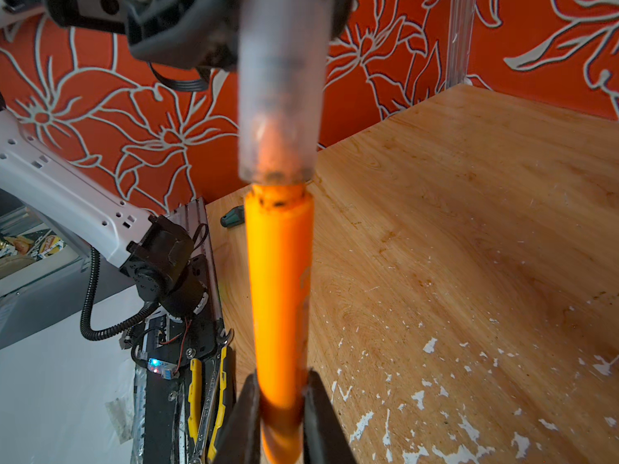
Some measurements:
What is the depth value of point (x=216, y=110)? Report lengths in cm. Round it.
59 centimetres
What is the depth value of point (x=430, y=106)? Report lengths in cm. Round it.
70 centimetres
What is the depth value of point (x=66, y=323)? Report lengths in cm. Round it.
48 centimetres
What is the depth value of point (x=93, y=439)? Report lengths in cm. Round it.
33 centimetres
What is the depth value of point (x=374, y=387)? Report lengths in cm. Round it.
31 centimetres
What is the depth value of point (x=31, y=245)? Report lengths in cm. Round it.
68 centimetres
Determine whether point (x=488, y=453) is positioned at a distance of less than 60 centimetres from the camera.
yes
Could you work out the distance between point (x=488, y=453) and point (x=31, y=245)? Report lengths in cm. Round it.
101 centimetres
